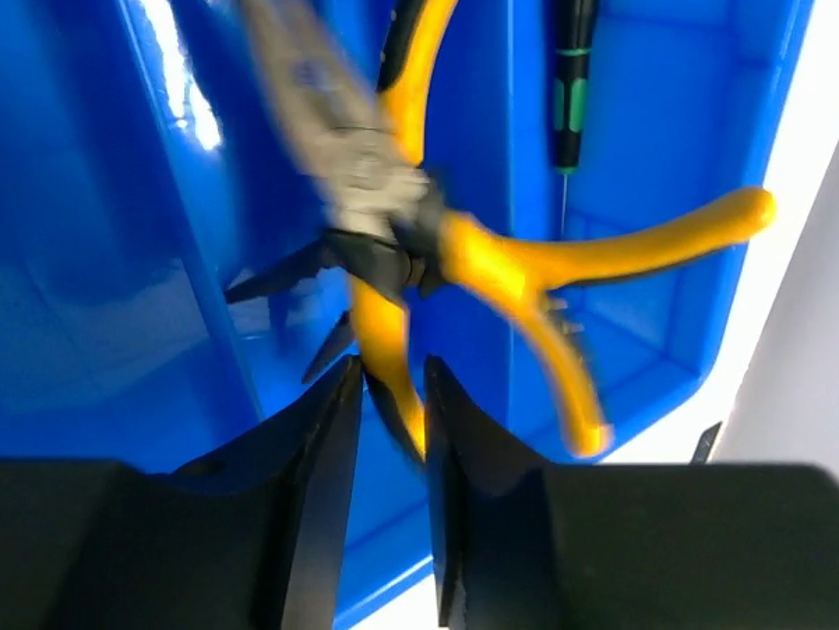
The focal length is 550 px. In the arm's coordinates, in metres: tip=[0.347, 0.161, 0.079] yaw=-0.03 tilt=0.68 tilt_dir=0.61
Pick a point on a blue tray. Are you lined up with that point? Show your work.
Blue tray: pixel (91, 239)
Where the gripper would land, going straight down: (390, 364)
Gap right in the picture ~ -0.061 m
Gap up in the picture ~ 0.027 m
Picture right, in the arm's axes = (cos(yaw), sin(yaw)) = (cos(-0.03), sin(-0.03)) = (1.000, -0.030)
Picture up, in the arm's axes = (-sin(yaw), cos(yaw)) = (0.030, 1.000)
Move = gap right * picture right + gap up * picture up = -0.061 * (1.000, -0.030) + 0.027 * (0.030, 1.000) = (-0.060, 0.029) m
Target = tip + move = (0.347, 0.161) + (-0.060, 0.029) = (0.287, 0.190) m
Length of the move = sqrt((-0.060)**2 + 0.029**2) = 0.067 m
Lined up (within 0.02 m)? 0.067 >= 0.02, so no
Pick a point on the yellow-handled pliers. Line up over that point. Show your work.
Yellow-handled pliers: pixel (483, 259)
Where the gripper would land, going straight down: (390, 364)
Gap right in the picture ~ 0.015 m
Gap up in the picture ~ 0.034 m
Picture right, in the arm's axes = (cos(yaw), sin(yaw)) = (cos(-0.03), sin(-0.03)) = (1.000, -0.030)
Picture up, in the arm's axes = (-sin(yaw), cos(yaw)) = (0.030, 1.000)
Move = gap right * picture right + gap up * picture up = 0.015 * (1.000, -0.030) + 0.034 * (0.030, 1.000) = (0.016, 0.034) m
Target = tip + move = (0.347, 0.161) + (0.016, 0.034) = (0.363, 0.195) m
Length of the move = sqrt(0.016**2 + 0.034**2) = 0.038 m
Already lined up (within 0.02 m)? 0.038 >= 0.02, so no
